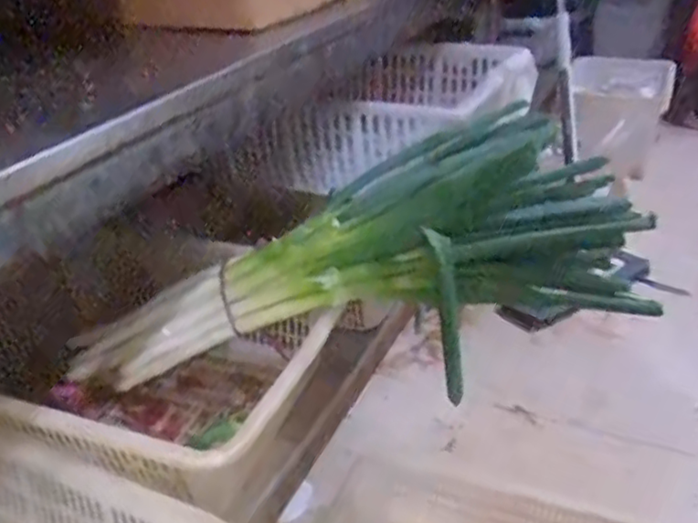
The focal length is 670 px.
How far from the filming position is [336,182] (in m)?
1.177

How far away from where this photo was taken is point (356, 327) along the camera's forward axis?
2.783ft

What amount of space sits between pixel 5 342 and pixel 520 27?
143.3cm

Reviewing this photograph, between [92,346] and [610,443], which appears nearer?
[92,346]

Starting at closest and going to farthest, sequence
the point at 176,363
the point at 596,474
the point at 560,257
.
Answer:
the point at 560,257 < the point at 176,363 < the point at 596,474

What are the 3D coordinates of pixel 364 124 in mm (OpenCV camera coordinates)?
(24, -220, 1086)

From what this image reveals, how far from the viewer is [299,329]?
98.9 cm

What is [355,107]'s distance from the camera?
1.054 m

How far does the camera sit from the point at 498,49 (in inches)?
49.51

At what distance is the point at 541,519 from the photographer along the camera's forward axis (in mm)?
958

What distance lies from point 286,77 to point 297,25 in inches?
3.31

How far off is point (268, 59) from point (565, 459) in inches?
34.21

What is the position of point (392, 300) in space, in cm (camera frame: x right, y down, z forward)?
(5.3, 4.8, 82.8)

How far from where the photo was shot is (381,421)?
1.290 metres

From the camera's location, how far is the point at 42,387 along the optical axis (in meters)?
0.934

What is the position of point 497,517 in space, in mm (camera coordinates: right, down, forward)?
(216, 373, 981)

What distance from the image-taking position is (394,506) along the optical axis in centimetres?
102.1

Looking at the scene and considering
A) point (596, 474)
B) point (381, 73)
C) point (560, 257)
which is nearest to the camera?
point (560, 257)

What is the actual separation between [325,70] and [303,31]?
0.071 m

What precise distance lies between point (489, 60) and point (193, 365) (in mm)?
807

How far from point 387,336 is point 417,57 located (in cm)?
74.9

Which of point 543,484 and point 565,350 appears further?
point 565,350

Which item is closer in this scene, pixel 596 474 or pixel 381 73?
pixel 596 474
